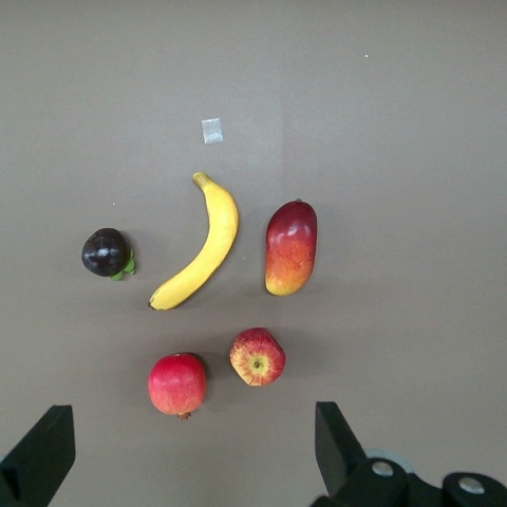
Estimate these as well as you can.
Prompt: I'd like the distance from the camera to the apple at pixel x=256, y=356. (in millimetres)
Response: about 511 mm

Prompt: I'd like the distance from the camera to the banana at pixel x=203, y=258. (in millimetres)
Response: about 523 mm

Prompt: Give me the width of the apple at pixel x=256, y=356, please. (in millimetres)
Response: about 64 mm

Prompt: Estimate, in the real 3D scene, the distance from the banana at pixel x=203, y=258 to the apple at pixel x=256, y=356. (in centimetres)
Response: about 14 cm

